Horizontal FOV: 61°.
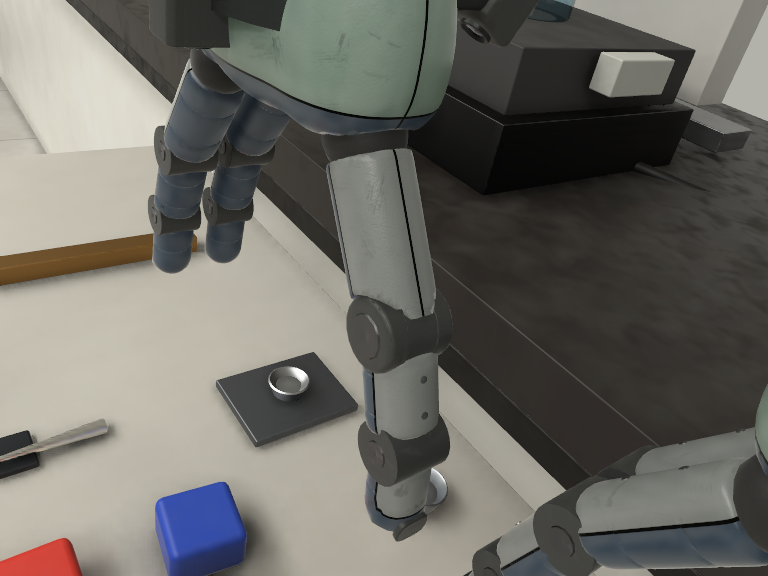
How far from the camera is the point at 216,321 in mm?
644

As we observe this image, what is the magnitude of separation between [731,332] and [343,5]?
0.522m

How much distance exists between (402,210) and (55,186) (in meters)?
0.778

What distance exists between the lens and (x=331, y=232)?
2.255ft

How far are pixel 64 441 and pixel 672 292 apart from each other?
0.523 m

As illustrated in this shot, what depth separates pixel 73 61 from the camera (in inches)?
80.09

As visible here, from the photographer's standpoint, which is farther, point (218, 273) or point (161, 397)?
point (218, 273)

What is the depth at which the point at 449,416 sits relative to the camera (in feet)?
2.734

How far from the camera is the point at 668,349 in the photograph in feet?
1.671

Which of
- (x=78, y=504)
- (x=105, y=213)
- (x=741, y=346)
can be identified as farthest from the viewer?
(x=105, y=213)

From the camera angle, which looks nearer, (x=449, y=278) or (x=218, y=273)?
(x=449, y=278)

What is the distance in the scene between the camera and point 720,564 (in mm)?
120

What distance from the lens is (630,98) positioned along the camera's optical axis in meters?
0.788

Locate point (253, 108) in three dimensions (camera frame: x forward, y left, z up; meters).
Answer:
(0.218, 0.044, 0.060)

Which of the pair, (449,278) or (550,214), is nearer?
(449,278)

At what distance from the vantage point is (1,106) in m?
3.011

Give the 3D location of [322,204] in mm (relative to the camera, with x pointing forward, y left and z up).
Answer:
(691, 66, 89)

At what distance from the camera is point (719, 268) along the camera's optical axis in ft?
2.128

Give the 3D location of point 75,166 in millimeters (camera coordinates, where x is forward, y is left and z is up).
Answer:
(859, 409, 161)

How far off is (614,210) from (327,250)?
323 millimetres

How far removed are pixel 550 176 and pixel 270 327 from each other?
361 mm

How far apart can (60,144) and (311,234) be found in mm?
2121

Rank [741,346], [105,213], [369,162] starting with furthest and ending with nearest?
[105,213] → [741,346] → [369,162]
